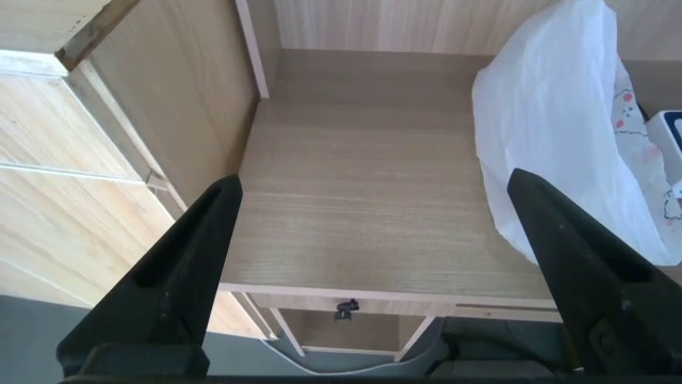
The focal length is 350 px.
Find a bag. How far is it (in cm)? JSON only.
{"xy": [565, 139], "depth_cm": 35.2}
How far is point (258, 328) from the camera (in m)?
0.84
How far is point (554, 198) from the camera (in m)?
0.10
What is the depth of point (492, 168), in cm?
44.6
